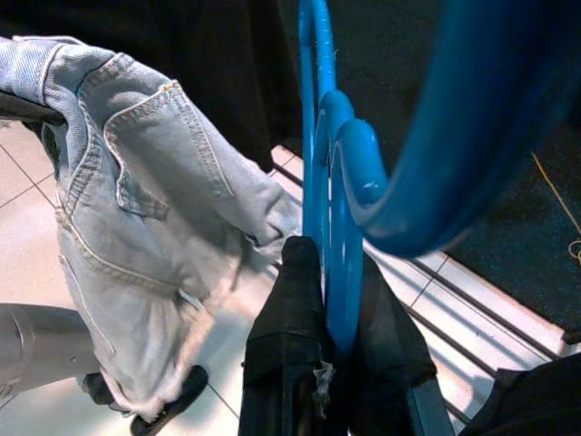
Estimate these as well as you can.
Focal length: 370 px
the point at (34, 341) depth (inches) = 15.3
depth reading for the point at (406, 154) (inches) = 2.8
range to the point at (414, 391) (inches) = 2.3
